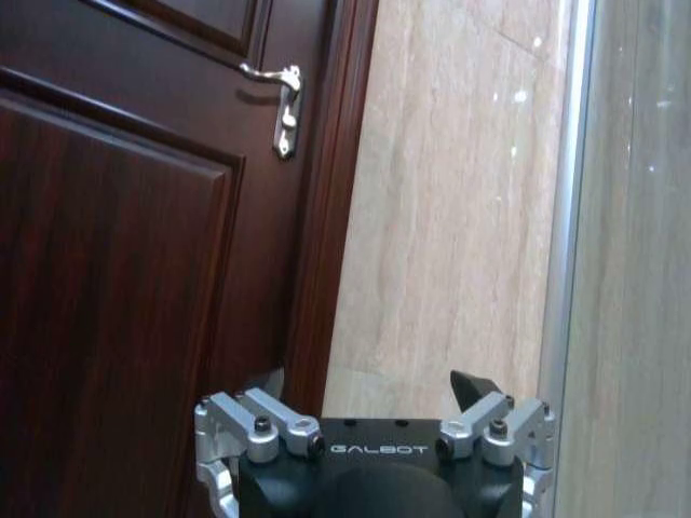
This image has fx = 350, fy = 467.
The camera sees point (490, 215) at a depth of 748mm.
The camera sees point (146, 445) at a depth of 599mm.
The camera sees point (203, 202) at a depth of 641mm.
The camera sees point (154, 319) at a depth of 607mm.
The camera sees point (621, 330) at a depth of 875mm.
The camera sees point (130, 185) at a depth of 598mm.
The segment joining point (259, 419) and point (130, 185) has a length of 603mm.
